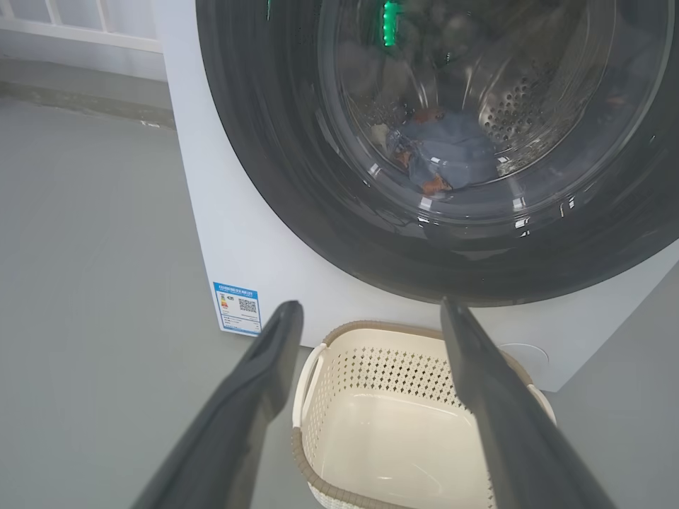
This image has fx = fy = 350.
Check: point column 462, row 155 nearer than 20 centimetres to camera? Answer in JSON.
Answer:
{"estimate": false}
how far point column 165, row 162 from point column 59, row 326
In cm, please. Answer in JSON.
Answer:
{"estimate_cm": 53.9}
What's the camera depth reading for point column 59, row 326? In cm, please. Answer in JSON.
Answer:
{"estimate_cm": 60.1}
